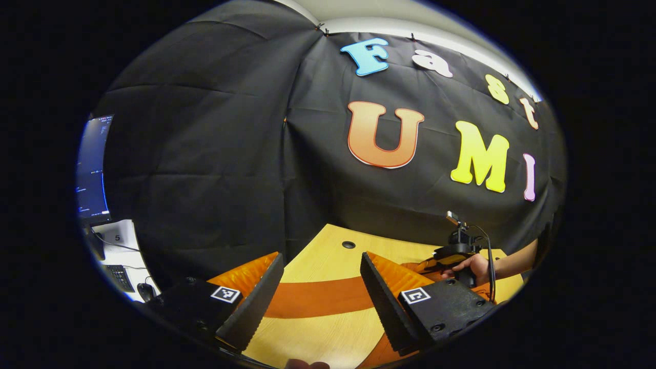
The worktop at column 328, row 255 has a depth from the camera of 51.4 centimeters.
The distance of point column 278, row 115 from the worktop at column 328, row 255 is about 67.1 centimeters.
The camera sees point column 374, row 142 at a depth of 61.5 centimeters.
